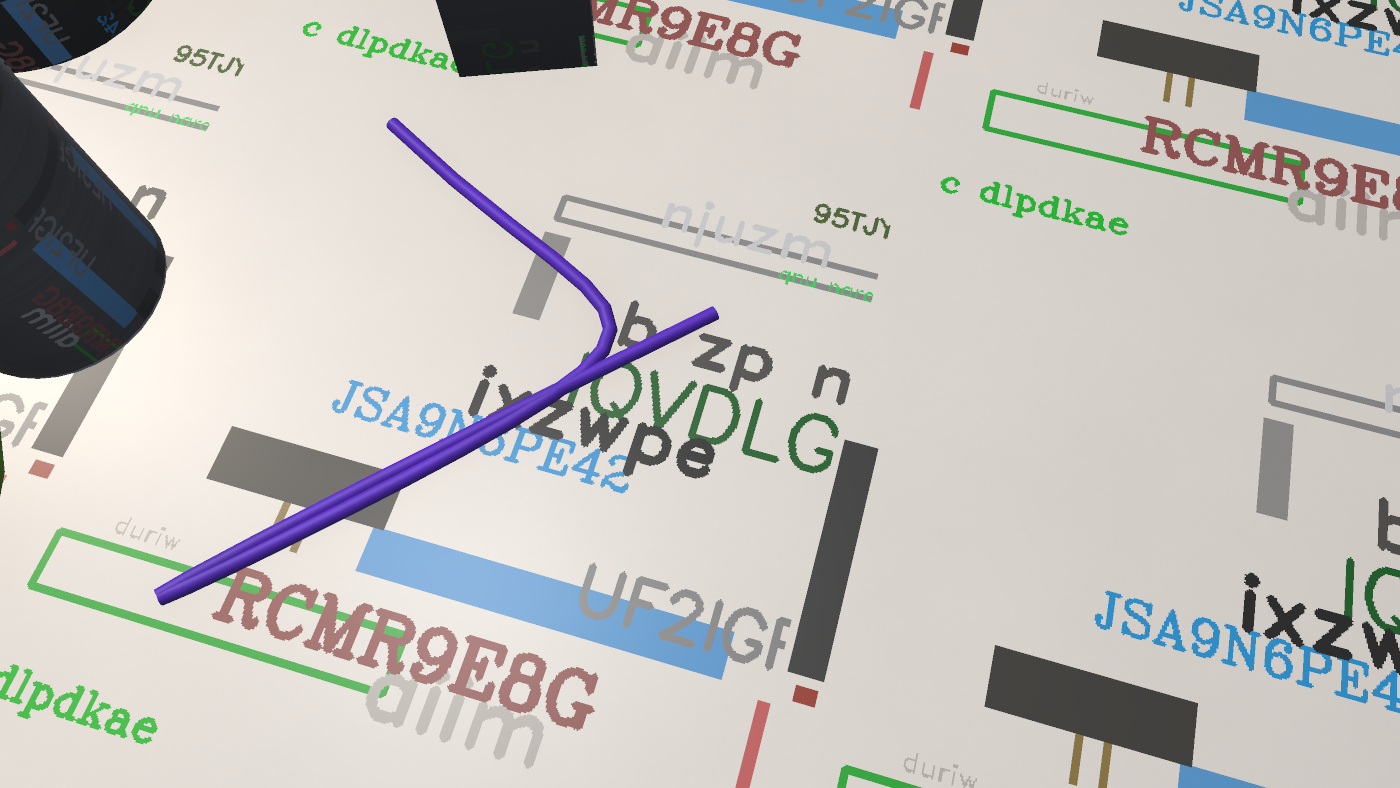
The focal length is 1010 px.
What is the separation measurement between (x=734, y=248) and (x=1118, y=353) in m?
0.103

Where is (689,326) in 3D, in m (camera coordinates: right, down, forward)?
(-0.003, -0.017, 0.258)

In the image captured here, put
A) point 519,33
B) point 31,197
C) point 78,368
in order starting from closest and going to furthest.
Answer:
point 31,197
point 78,368
point 519,33

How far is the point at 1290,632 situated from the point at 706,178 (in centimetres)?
18.3

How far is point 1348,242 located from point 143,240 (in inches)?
12.41

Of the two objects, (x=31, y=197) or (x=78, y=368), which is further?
(x=78, y=368)

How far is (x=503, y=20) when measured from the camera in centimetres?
27.2

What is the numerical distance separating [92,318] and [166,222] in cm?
4.3

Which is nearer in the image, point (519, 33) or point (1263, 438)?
point (1263, 438)

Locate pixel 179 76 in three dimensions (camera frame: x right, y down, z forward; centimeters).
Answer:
(-15.0, -9.1, 29.1)

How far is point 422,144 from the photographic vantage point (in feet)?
0.913

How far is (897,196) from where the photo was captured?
278mm

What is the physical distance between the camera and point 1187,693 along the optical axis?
0.228 m

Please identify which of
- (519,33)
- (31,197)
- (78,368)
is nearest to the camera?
(31,197)

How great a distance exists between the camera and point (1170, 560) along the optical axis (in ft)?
0.787

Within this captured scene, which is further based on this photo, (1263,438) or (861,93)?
(861,93)

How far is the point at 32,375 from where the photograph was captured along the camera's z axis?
248 mm

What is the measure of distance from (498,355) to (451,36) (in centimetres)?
9.1

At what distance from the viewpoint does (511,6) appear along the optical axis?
26.8cm

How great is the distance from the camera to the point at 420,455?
24.4 cm

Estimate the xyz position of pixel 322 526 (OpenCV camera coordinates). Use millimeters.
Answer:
(-89, 31, 238)

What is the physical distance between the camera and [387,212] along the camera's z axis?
27.4 cm

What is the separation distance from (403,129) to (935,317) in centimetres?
15.4
